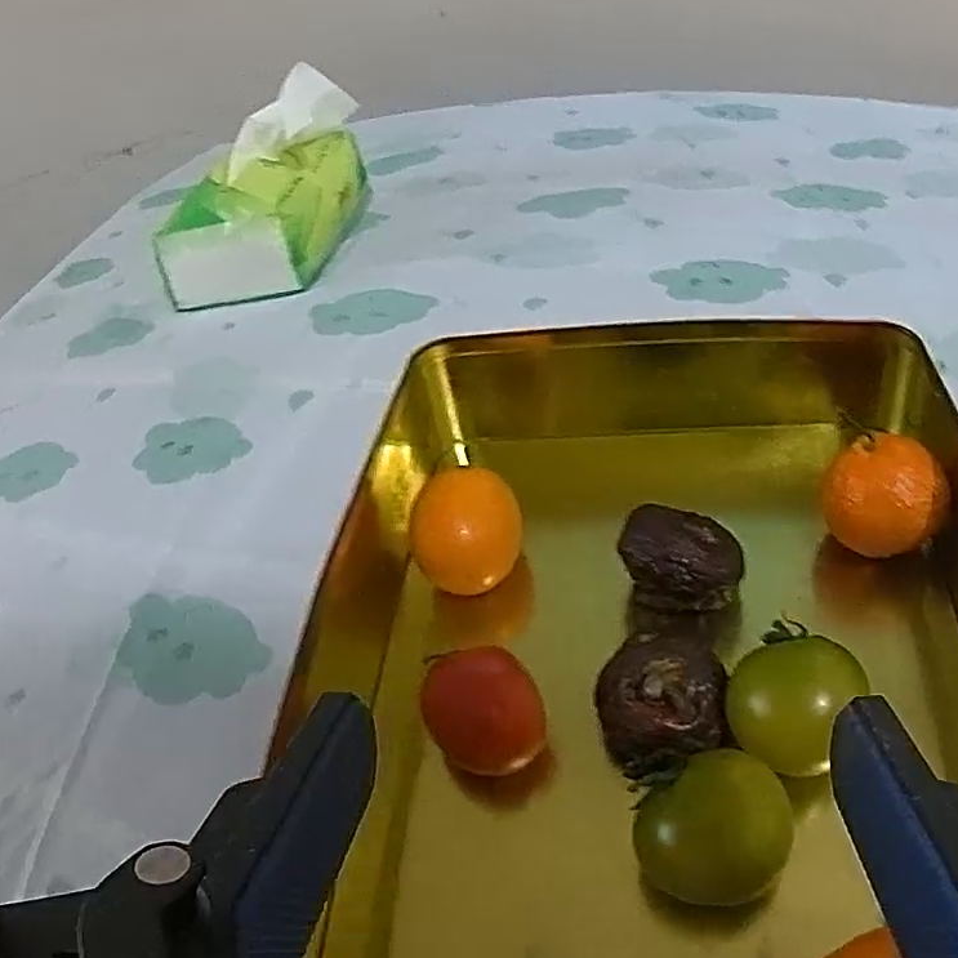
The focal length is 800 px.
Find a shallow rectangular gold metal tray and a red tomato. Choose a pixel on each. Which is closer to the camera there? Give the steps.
Shallow rectangular gold metal tray: at (391, 500), depth ~ 23.9 cm
Red tomato: at (484, 709), depth ~ 18.9 cm
Compare the depths: 18.9 < 23.9
Answer: red tomato
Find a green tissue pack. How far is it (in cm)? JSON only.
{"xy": [262, 217], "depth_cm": 38.4}
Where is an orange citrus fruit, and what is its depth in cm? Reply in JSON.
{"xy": [464, 530], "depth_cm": 23.0}
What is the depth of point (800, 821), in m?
0.184
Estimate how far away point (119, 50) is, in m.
0.804
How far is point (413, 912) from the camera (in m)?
0.173
